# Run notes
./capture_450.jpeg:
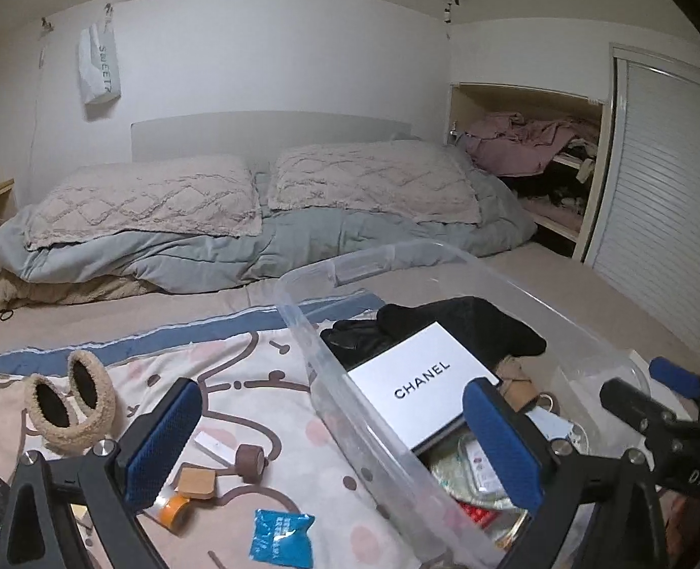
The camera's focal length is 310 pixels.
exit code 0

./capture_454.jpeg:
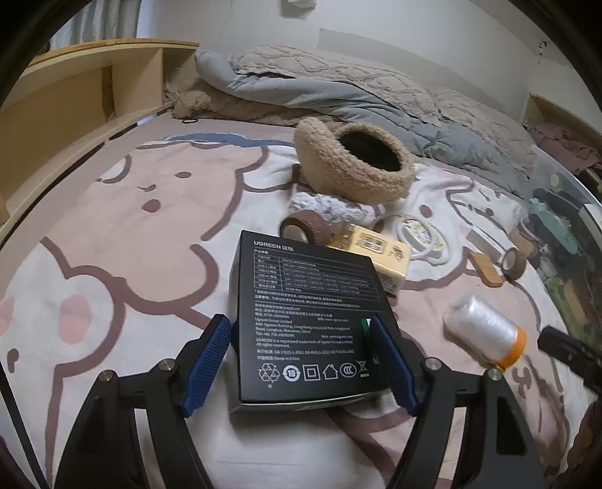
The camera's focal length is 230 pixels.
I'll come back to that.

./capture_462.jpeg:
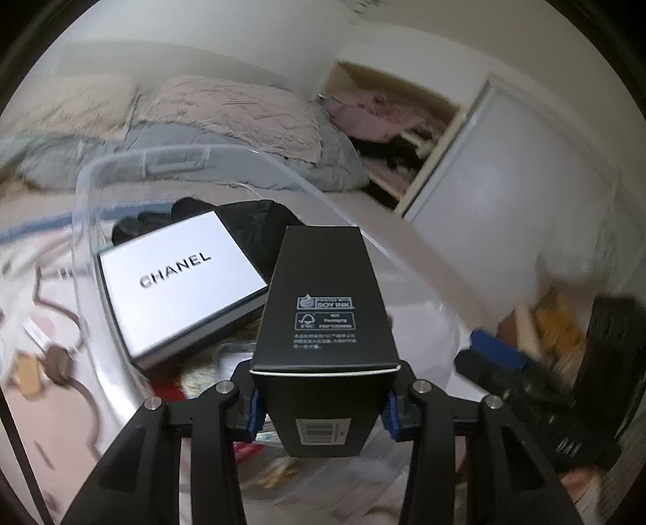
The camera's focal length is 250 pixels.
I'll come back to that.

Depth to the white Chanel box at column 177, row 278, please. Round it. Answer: The camera is 15cm from the white Chanel box at column 177, row 278.
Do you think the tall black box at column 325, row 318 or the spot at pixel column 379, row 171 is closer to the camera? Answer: The tall black box at column 325, row 318 is in front.
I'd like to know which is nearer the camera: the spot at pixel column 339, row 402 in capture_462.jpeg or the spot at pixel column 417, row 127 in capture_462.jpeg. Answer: The spot at pixel column 339, row 402 in capture_462.jpeg is the nearer one.
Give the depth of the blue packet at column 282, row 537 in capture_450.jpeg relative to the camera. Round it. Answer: That's 24cm.
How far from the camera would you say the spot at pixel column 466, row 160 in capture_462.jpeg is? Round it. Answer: That's 79cm.
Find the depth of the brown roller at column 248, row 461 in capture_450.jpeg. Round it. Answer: Roughly 30cm from the viewpoint.
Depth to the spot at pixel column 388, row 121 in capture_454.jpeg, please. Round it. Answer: It's about 55cm away.
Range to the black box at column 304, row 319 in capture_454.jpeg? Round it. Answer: Around 11cm.
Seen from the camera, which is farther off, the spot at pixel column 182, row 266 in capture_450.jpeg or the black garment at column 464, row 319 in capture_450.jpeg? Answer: The spot at pixel column 182, row 266 in capture_450.jpeg lies farther out.
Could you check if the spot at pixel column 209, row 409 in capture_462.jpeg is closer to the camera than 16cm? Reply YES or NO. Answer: YES.
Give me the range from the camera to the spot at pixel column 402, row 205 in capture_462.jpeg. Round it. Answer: It's roughly 102cm from the lens.
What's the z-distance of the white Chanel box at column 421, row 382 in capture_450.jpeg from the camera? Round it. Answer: That's 25cm.
